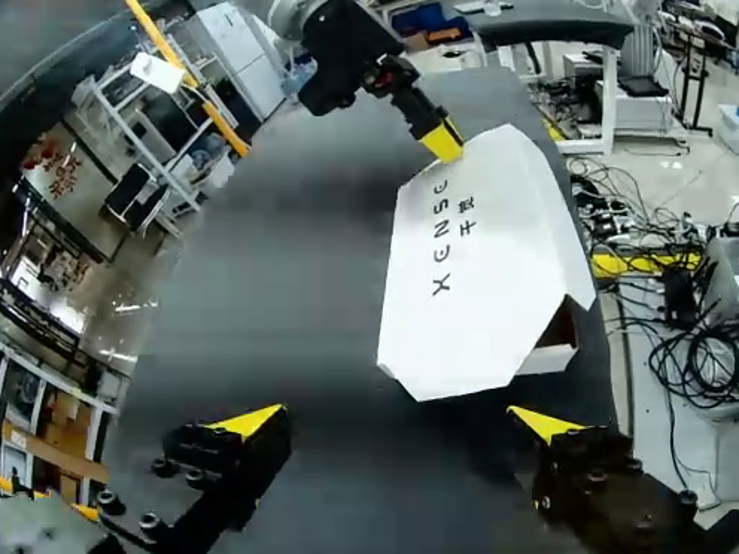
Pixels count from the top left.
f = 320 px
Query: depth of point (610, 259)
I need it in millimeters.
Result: It's roughly 894 millimeters from the lens.
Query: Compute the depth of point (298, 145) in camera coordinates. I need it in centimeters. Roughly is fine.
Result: Estimated at 63 centimeters.
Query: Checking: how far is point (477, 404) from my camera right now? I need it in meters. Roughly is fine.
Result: Around 0.21 meters.
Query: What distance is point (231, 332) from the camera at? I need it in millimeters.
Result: Around 371 millimeters.
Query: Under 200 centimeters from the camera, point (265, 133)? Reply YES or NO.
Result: YES
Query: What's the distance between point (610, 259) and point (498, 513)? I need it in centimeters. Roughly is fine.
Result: My estimate is 110 centimeters.
